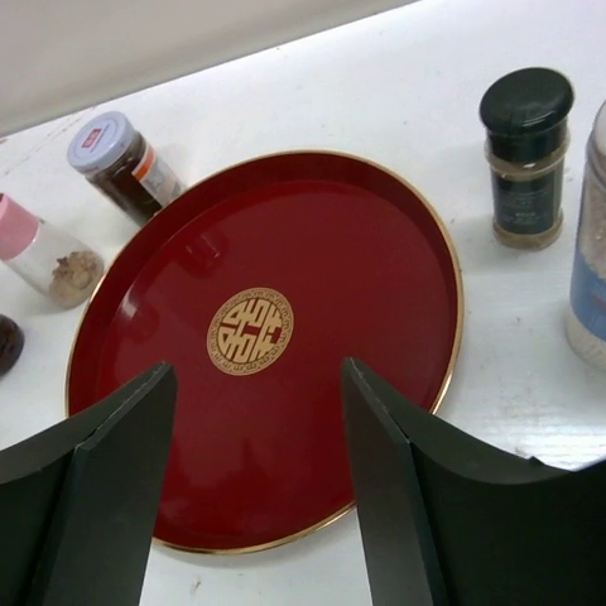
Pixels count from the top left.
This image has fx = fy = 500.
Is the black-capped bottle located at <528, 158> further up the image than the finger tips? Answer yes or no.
yes
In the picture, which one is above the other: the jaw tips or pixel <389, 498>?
the jaw tips
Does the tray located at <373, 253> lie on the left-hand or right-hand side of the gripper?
right
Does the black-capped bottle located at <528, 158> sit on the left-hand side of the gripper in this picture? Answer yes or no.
no
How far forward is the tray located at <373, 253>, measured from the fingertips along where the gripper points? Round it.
0.17 m
